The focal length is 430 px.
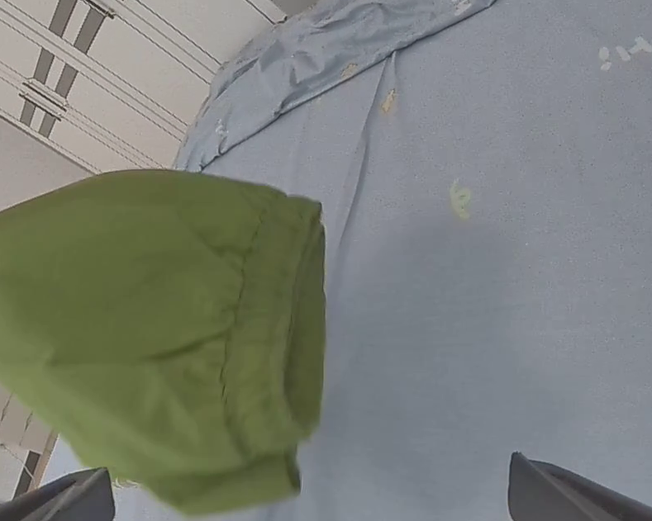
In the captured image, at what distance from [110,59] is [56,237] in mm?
1603

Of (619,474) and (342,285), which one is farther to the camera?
(342,285)

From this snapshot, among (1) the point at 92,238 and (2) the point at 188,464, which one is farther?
(1) the point at 92,238

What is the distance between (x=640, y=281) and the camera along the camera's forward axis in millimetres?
235

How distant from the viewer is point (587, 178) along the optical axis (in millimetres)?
295

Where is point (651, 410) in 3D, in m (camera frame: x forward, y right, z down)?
(0.197, 0.180, 0.081)

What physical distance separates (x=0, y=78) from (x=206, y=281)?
7.288ft

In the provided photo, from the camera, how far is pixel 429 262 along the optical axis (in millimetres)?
373

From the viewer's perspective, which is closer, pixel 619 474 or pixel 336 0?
pixel 619 474

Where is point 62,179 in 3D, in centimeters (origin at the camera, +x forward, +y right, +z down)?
(225.9, -156.0, -48.5)

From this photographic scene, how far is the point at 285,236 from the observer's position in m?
0.263

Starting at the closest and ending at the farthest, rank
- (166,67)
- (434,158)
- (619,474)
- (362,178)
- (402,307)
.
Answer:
(619,474), (402,307), (434,158), (362,178), (166,67)

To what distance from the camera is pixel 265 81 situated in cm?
83.7

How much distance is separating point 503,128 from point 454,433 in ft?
0.910

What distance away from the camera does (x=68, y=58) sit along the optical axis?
147.6 cm

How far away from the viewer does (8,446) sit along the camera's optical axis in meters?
2.456

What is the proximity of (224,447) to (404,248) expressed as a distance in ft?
0.855

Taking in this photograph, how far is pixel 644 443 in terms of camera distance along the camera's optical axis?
0.191 m

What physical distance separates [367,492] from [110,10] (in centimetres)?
161.1

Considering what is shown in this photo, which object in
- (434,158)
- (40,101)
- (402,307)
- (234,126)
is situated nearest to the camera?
(402,307)

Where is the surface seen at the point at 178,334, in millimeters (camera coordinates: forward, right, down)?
(217, -77, 39)

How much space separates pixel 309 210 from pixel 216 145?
795 millimetres

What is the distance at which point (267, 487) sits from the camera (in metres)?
0.212
